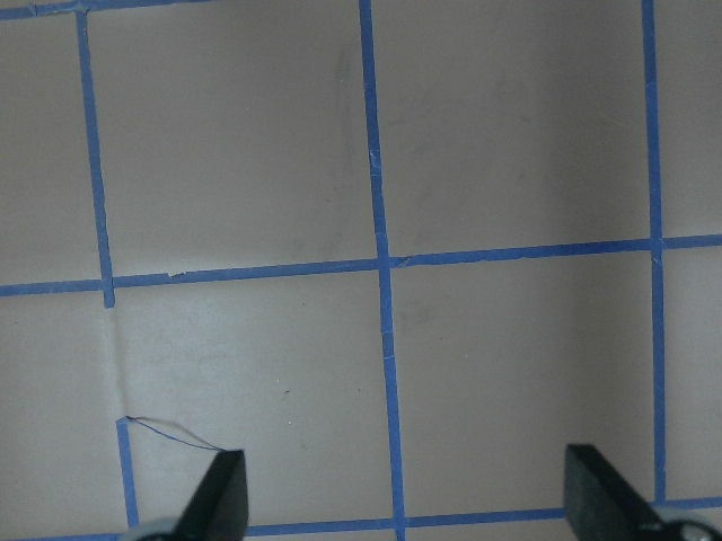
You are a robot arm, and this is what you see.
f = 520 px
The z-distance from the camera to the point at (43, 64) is 45.2 cm.
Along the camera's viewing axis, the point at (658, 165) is 45.1 cm out.
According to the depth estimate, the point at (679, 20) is 44.0 cm from the camera.
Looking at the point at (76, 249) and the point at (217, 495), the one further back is the point at (76, 249).
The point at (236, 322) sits 46.9 cm from the camera.
